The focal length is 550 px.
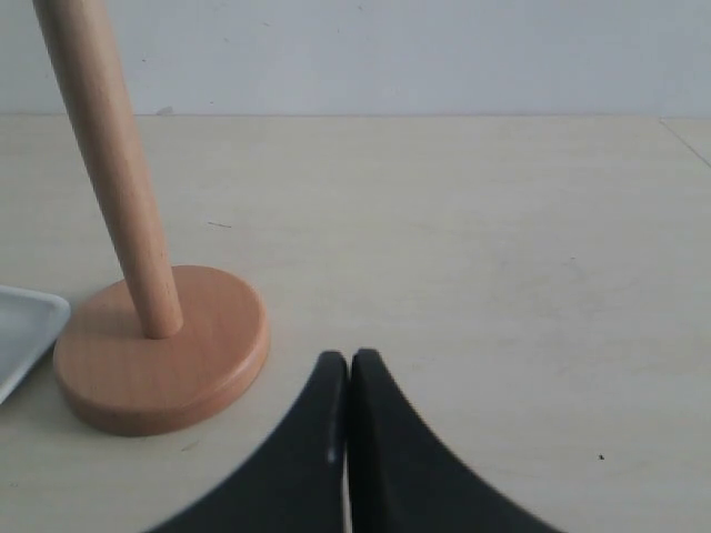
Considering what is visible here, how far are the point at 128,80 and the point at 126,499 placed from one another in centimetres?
50.8

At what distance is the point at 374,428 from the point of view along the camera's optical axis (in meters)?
0.085

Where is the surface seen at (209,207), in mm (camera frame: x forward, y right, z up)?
(499, -131, 33)

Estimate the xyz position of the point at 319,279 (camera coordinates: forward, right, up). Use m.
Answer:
(0.412, -0.026, -0.028)

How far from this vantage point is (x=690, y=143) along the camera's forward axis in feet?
1.940

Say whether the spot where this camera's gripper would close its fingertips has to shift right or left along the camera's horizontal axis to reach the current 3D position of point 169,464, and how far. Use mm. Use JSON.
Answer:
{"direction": "left", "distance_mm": 96}

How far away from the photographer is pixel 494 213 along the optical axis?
1.591 ft

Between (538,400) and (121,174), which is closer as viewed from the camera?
(121,174)

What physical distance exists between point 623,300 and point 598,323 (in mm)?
35

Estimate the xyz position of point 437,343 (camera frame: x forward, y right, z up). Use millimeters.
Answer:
(357, 54, -66)

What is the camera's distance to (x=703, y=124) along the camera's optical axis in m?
0.631

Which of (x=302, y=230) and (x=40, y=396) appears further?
(x=302, y=230)

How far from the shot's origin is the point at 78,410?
1.019 ft

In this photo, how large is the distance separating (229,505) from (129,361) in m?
0.289

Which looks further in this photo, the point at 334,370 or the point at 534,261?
the point at 534,261

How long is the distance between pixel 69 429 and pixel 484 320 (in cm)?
26.2

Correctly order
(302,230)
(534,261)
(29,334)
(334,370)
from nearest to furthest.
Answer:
1. (334,370)
2. (29,334)
3. (534,261)
4. (302,230)

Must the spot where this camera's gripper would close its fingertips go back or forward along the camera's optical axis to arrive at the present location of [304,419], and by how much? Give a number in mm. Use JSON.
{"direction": "back", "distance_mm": 34}

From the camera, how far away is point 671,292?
0.396m

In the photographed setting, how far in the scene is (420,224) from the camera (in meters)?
0.472

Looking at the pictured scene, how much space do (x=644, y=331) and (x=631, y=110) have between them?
0.378 metres

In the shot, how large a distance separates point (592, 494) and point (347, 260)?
0.229 meters

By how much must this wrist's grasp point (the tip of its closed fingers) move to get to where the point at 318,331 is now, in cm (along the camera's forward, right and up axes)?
(24.8, -2.3, -2.8)

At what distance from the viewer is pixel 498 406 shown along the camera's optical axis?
31.7 cm

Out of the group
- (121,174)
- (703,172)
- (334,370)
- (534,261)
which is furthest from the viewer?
(703,172)

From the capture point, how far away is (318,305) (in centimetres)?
38.8

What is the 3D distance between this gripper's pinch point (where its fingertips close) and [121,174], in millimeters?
201
